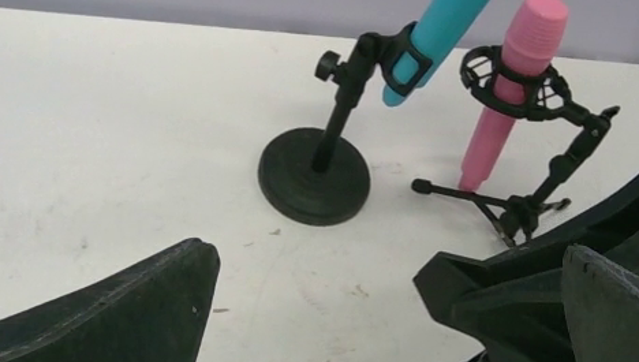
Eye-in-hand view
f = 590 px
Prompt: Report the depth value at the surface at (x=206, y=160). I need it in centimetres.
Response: 60.1 cm

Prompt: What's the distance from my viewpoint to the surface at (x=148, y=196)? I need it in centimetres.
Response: 56.4 cm

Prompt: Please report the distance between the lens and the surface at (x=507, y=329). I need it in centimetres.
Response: 21.6 cm

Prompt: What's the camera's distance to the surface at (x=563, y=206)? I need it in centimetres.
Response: 67.1 cm

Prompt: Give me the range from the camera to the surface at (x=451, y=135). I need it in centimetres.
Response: 70.3 cm

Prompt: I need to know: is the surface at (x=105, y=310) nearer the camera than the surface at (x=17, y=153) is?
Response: Yes

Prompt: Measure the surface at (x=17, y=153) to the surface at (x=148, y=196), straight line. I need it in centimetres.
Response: 11.6 cm

